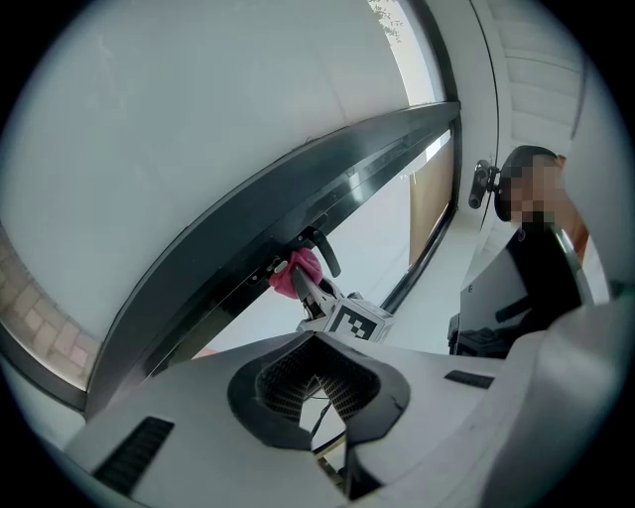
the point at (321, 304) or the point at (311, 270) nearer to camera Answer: the point at (321, 304)
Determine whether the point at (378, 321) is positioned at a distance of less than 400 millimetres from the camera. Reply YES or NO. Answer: YES
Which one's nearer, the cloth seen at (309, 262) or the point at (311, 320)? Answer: the point at (311, 320)
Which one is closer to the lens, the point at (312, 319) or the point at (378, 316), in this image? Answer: the point at (378, 316)
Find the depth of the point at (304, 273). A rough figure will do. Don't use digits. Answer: two hundred seventy-nine millimetres
